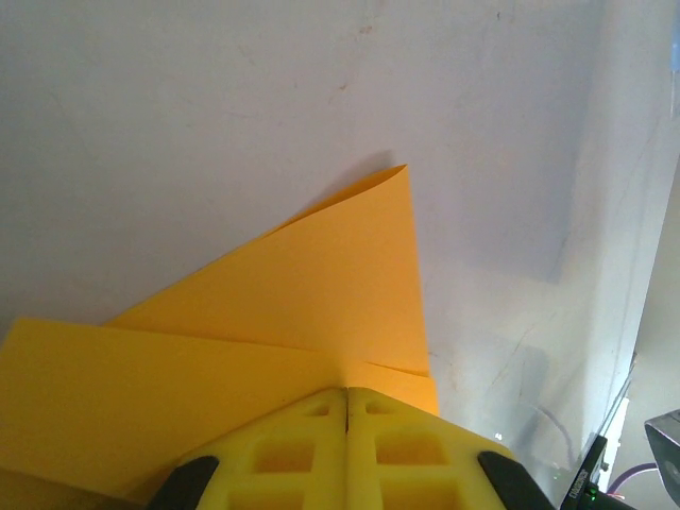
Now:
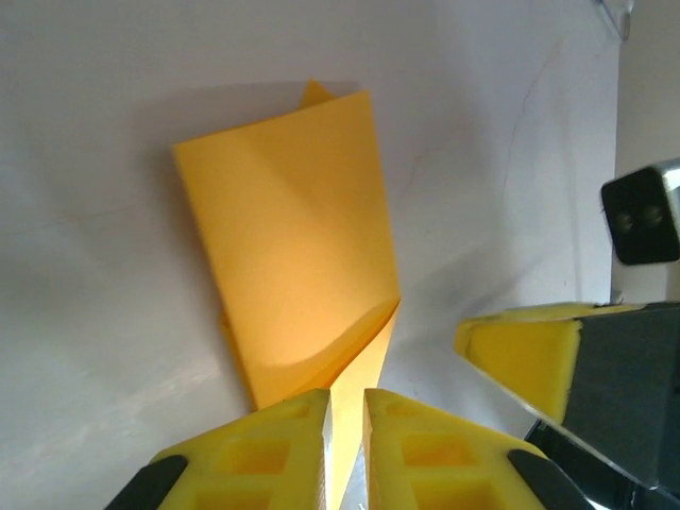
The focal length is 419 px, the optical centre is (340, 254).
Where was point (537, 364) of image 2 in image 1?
out of view
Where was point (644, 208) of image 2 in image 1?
out of view
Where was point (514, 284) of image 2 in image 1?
[586, 358]
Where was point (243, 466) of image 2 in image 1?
on the gripper
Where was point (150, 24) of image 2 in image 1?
[437, 111]
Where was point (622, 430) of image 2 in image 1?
out of view
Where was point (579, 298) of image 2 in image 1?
[615, 364]
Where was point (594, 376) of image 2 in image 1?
out of view
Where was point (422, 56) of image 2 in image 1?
[588, 138]
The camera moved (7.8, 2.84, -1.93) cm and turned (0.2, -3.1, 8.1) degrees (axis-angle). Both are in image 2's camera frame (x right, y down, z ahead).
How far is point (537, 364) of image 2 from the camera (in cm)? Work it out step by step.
Match in image 1: out of view, so can't triangulate
Depth by eye ≈ 14.0 cm
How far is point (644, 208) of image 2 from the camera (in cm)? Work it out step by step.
Match in image 1: out of view, so can't triangulate
Depth by eye ≈ 17.9 cm
